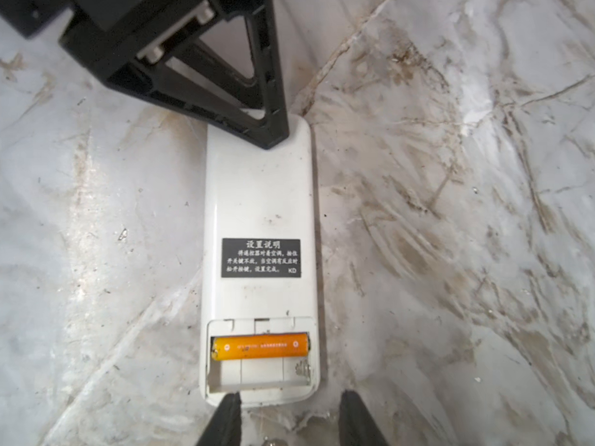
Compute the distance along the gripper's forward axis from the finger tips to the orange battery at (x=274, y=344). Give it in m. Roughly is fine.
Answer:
Roughly 0.05 meters.
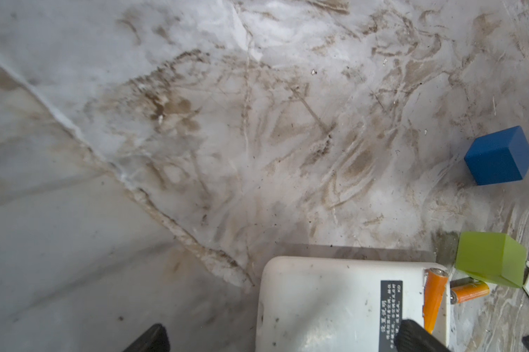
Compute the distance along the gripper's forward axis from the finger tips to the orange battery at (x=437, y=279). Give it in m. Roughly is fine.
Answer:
Roughly 0.05 meters.
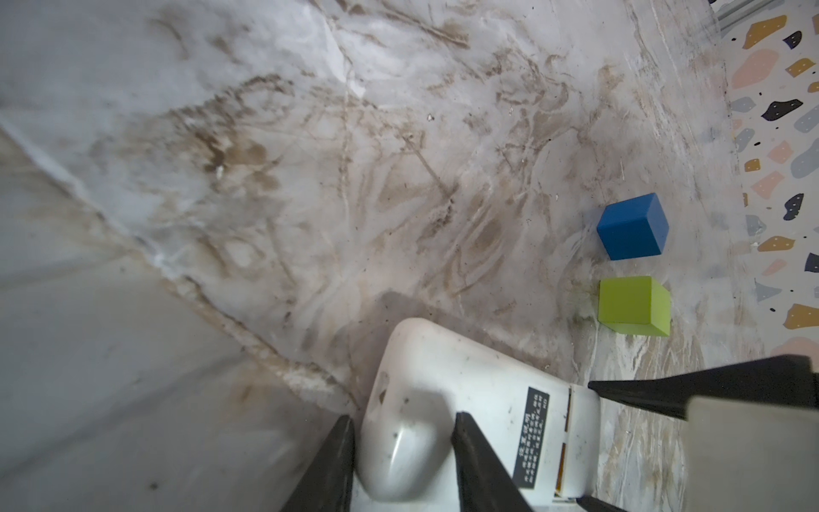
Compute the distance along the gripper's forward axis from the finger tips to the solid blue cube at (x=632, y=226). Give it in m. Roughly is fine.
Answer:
Roughly 0.12 meters.
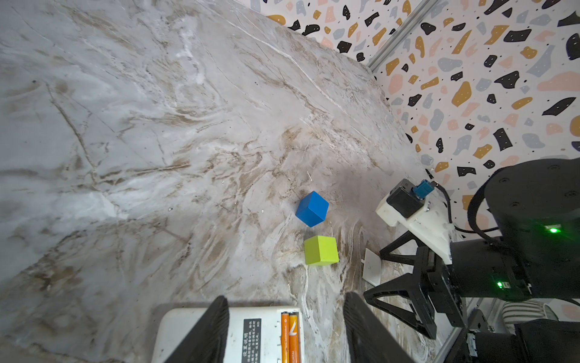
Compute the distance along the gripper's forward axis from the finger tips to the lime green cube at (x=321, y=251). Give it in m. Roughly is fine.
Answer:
Roughly 0.13 meters.
